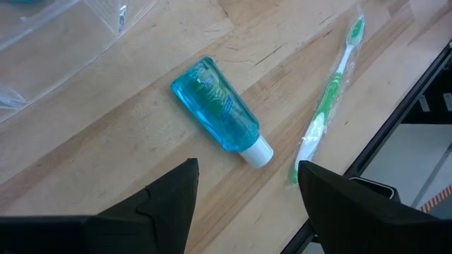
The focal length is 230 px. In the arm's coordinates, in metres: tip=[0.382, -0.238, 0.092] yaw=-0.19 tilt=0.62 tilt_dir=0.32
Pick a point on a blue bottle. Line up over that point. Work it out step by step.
Blue bottle: pixel (219, 116)
Where the gripper would land: (190, 150)
Error right in the image ≈ 0.014 m
Error up in the image ≈ 0.025 m
Image right, in the arm's axes = (cos(yaw), sin(yaw)) = (cos(-0.19), sin(-0.19)) = (0.982, -0.189)
Image up, in the arm's axes = (-sin(yaw), cos(yaw)) = (0.189, 0.982)
Move = error right * image right + error up * image up = 0.014 * (0.982, -0.189) + 0.025 * (0.189, 0.982) = (0.018, 0.022) m
Target = tip + move = (0.382, -0.238) + (0.018, 0.022) = (0.400, -0.216) m
Length of the move = sqrt(0.018^2 + 0.022^2) = 0.028 m
Lined up before moving (within 0.02 m)? 0.028 >= 0.02, so no
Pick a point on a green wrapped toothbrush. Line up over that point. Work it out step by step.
Green wrapped toothbrush: pixel (328, 105)
Where the gripper would land: (190, 150)
Error right in the image ≈ 0.132 m
Error up in the image ≈ 0.036 m
Image right, in the arm's axes = (cos(yaw), sin(yaw)) = (cos(-0.19), sin(-0.19)) = (0.982, -0.189)
Image up, in the arm's axes = (-sin(yaw), cos(yaw)) = (0.189, 0.982)
Move = error right * image right + error up * image up = 0.132 * (0.982, -0.189) + 0.036 * (0.189, 0.982) = (0.136, 0.010) m
Target = tip + move = (0.382, -0.238) + (0.136, 0.010) = (0.518, -0.228) m
Length of the move = sqrt(0.136^2 + 0.010^2) = 0.136 m
Lined up before moving (within 0.02 m)? 0.136 >= 0.02, so no
